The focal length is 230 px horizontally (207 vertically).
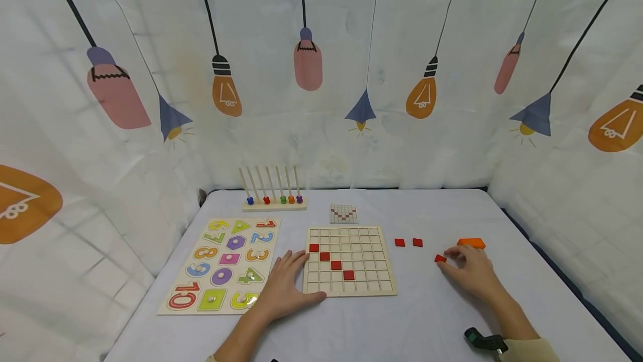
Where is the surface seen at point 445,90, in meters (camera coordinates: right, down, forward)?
(0.319, -0.282, 0.648)

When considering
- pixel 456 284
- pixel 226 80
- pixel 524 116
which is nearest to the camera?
pixel 456 284

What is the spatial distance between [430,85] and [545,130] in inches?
13.83

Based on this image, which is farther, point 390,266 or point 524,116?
point 524,116

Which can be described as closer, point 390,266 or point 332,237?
point 390,266

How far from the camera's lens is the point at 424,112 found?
26.61 inches

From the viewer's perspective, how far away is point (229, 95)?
2.101 ft

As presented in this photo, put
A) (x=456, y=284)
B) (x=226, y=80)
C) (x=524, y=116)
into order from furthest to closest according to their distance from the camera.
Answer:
(x=524, y=116) > (x=226, y=80) > (x=456, y=284)

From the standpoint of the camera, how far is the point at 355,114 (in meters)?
0.688

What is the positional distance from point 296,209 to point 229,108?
15.50 inches

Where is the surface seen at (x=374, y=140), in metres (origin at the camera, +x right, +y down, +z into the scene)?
(0.145, -0.150, 0.783)

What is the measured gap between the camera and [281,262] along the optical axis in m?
0.586

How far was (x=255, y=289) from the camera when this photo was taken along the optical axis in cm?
55.3

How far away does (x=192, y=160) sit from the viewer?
0.741 metres

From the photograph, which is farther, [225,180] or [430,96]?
[225,180]

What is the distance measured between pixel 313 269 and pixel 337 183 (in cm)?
37.5

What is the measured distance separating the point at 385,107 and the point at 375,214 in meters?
0.374

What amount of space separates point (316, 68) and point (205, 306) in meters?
0.683

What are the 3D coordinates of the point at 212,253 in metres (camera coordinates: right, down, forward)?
(-0.320, 0.215, 0.628)

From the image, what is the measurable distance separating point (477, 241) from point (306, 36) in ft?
2.425

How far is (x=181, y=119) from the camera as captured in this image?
2.187 feet

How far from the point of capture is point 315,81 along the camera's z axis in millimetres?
627

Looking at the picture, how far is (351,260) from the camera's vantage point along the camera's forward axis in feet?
2.030
